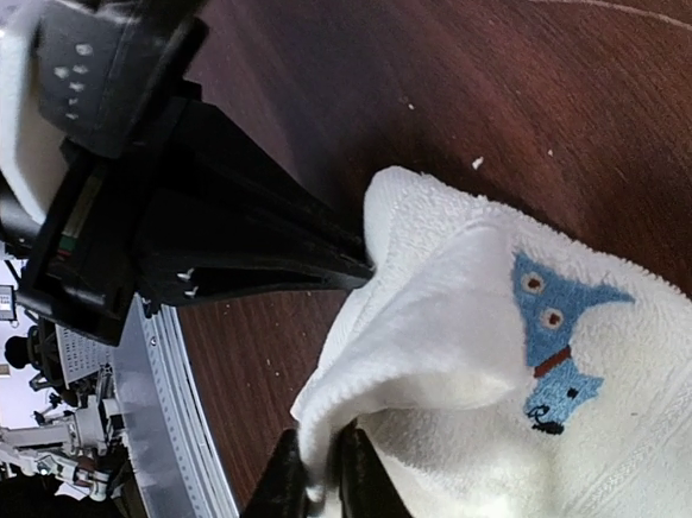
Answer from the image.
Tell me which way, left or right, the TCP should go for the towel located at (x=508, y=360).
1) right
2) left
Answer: 1
